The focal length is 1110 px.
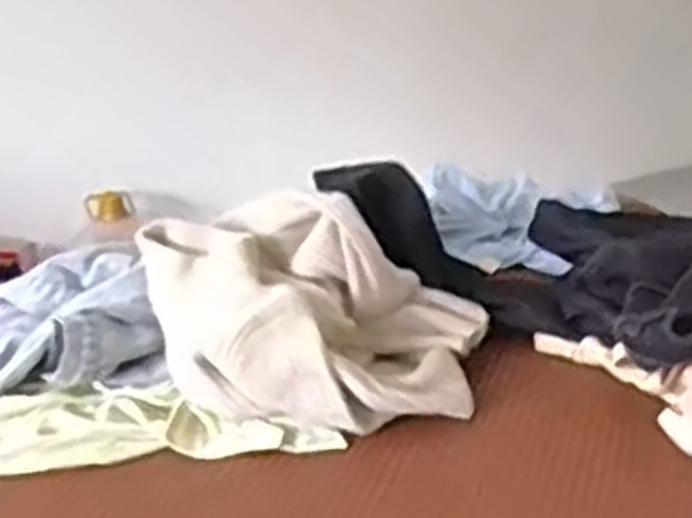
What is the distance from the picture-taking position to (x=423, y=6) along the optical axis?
8.212ft

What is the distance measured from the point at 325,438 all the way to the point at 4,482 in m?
0.298

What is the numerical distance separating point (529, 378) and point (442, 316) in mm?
117

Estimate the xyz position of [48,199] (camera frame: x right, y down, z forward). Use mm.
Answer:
(-553, -111, 2166)

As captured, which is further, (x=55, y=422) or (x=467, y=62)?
(x=467, y=62)

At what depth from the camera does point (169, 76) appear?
6.849 feet

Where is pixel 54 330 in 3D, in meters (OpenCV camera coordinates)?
(-0.292, 0.072, 1.162)

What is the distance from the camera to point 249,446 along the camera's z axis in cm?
109.8

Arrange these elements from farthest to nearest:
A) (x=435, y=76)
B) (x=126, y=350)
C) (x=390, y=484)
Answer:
(x=435, y=76), (x=126, y=350), (x=390, y=484)

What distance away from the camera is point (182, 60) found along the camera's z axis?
208.2 centimetres

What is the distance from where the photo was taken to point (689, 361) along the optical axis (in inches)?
44.51

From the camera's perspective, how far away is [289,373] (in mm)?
1081

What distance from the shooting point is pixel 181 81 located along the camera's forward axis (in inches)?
83.46

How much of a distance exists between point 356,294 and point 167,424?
231 mm

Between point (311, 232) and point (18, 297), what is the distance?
1.297ft

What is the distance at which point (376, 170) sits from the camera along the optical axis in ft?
4.455

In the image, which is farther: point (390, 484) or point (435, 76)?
point (435, 76)

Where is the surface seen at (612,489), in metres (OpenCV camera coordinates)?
(0.245, 0.213, 1.006)

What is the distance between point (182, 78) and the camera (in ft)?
6.926

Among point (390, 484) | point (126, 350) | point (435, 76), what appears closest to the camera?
point (390, 484)

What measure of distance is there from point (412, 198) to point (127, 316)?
370 mm

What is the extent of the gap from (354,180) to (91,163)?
93.1cm
